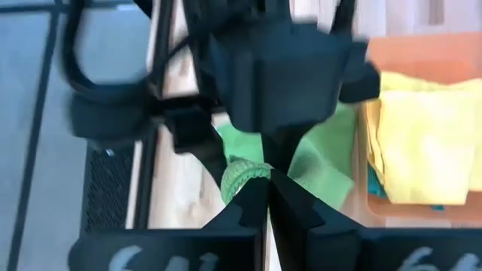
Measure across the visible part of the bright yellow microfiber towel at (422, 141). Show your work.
Actual span ≈ 17.7 cm
Edge pixels: (422, 80), (422, 203)
Apparent span = 203 - 80 = 123 px
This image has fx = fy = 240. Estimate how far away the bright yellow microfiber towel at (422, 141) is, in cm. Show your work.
Distance = focal length · actual span / apparent span = 240 · 17.7 / 123 = 34.5 cm
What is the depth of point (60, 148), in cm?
152.8
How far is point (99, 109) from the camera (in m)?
0.121
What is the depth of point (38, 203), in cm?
150.9
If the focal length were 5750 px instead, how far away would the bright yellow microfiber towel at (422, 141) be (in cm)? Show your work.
Distance = focal length · actual span / apparent span = 5750 · 17.7 / 123 = 827.4 cm
